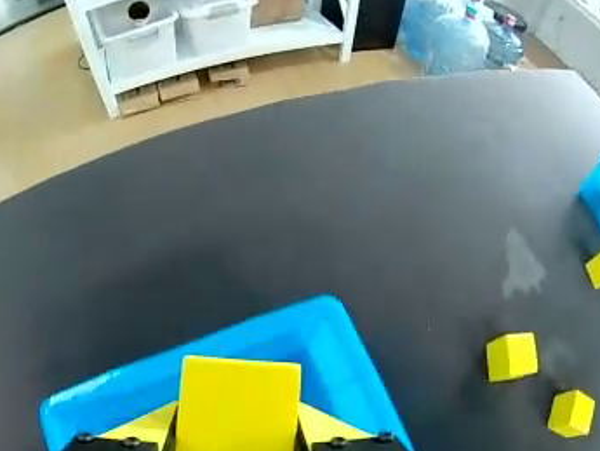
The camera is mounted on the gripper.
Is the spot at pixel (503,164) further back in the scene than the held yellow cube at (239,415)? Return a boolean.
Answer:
true
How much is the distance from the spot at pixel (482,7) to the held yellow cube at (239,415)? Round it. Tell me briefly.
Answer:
213 cm
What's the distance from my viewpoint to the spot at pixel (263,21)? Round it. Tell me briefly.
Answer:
That's 147 cm.
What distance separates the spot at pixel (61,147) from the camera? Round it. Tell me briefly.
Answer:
Approximately 126 cm.
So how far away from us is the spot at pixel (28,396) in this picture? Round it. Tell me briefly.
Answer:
The depth is 19 cm.
